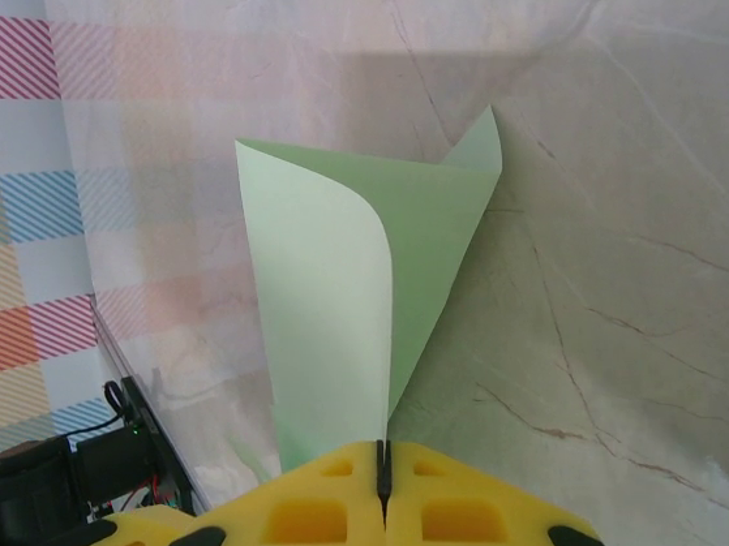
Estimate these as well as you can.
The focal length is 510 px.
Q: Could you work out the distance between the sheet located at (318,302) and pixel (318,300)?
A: 0.1cm
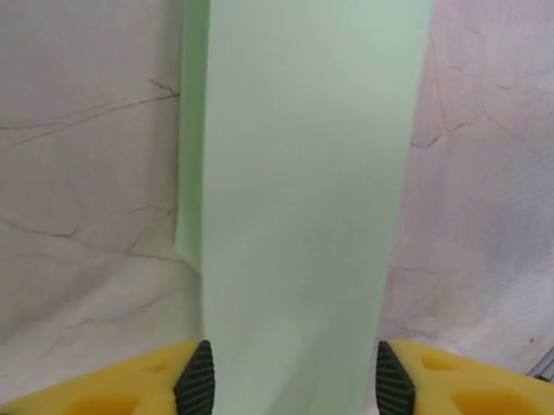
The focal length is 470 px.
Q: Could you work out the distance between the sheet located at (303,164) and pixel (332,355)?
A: 8.5cm
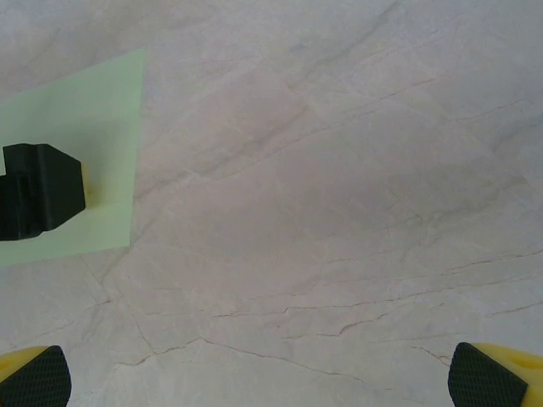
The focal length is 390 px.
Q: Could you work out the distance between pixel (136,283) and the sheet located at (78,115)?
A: 18.4cm
